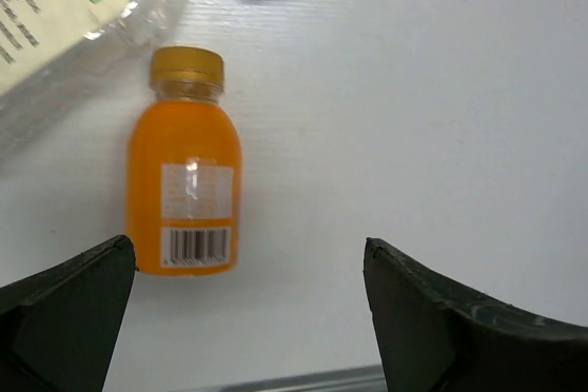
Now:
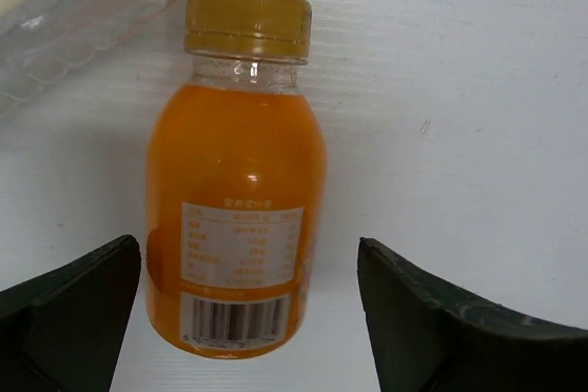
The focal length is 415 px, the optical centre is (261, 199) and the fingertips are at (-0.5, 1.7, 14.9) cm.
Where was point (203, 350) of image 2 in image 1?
[178, 269]
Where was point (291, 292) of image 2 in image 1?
[231, 227]
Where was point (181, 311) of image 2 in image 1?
[162, 242]
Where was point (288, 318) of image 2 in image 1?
[230, 247]
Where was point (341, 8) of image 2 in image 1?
[234, 62]
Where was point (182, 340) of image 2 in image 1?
[163, 266]
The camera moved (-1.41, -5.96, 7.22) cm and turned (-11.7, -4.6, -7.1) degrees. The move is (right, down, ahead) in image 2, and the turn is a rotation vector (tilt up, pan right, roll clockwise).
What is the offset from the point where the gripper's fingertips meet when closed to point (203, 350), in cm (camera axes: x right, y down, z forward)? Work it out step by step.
Match in image 1: (178, 269)
Lens distortion: small
Without the rotation = (178, 269) rotated by (11.7, 4.6, 7.1) degrees = (210, 175)
Disparity in y = 175 − 350 = -175 px
Pixels from centre = 175 − 199 = -24 px
Depth = (focal length × move down − pixels from centre × move ahead) / disparity = (415 × (-5.96) − (-24) × 7.22) / (-175) = (-2473.4 − (-173.28)) / (-175) = -2300.12 / (-175) = 13.1 cm
Right of the camera = (x − centre x) × depth / focal length = (203 − 261) × 13.1 / 415 = -1.8 cm
Down from the camera = (y − centre y) × depth / focal length = (350 − 199) × 13.1 / 415 = 4.8 cm
Offset = (right, down, depth) − fingertips = (-1.8, 4.8, 13.1) − (-0.5, 1.7, 14.9) = (-1.3, 3.1, -1.8) cm
If I closed now, would that point be between the fingertips? maybe
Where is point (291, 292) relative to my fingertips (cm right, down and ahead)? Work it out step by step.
Match in image 1: (231, 227)
Lens distortion: small
Without the rotation = (231, 227) rotated by (11.7, 4.6, 7.1) degrees = (266, 140)
Disparity in y = 140 − 292 = -152 px
Pixels from centre = 140 − 199 = -59 px
Depth = (focal length × move down − pixels from centre × move ahead) / disparity = (415 × (-5.96) − (-59) × 7.22) / (-152) = (-2473.4 − (-425.98)) / (-152) = -2047.42 / (-152) = 13.5 cm
Right of the camera = (x − centre x) × depth / focal length = (291 − 261) × 13.5 / 415 = 1.0 cm
Down from the camera = (y − centre y) × depth / focal length = (292 − 199) × 13.5 / 415 = 3.0 cm
Offset = (right, down, depth) − fingertips = (1.0, 3.0, 13.5) − (-0.5, 1.7, 14.9) = (1.5, 1.3, -1.4) cm
If I closed now, would that point be between the fingertips? yes
